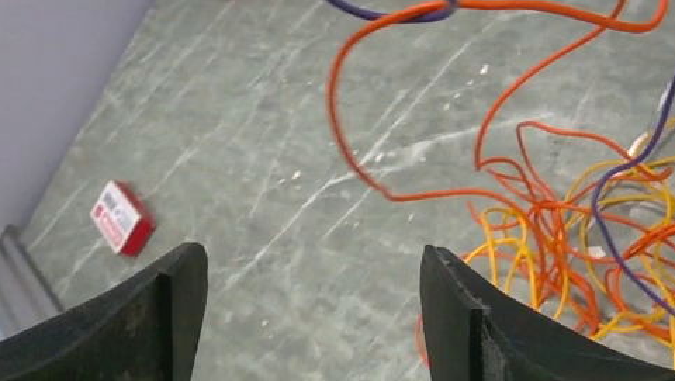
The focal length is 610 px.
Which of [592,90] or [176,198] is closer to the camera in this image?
[592,90]

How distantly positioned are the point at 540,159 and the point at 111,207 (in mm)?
359

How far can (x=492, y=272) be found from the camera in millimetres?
317

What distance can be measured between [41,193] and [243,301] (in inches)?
13.69

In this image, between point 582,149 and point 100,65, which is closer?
point 582,149

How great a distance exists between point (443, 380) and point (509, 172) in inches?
9.01

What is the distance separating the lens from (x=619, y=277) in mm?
280

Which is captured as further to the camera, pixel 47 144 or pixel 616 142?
pixel 47 144

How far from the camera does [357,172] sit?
1.275 feet

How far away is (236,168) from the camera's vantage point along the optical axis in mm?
465

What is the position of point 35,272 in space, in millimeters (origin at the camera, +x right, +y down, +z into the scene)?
(-293, 79, 590)

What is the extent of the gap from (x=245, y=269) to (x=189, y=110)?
17.2cm

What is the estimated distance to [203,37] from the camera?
1.809 feet

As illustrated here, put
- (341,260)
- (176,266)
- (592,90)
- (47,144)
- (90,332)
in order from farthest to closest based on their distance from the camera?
(47,144)
(341,260)
(592,90)
(176,266)
(90,332)

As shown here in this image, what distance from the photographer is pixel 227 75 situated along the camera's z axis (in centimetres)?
51.0

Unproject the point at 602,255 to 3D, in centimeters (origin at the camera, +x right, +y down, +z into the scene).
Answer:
(12.5, 3.1, 28.8)

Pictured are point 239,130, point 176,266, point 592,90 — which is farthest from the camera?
point 239,130

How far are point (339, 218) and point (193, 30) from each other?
10.94 inches

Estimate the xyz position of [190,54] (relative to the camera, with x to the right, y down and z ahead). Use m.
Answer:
(-0.134, -0.124, 0.555)

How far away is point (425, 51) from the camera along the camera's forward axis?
39.3 cm

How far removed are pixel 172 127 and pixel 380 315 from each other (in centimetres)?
28.1

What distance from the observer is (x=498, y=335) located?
0.09 m

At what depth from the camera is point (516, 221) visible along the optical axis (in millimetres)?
319
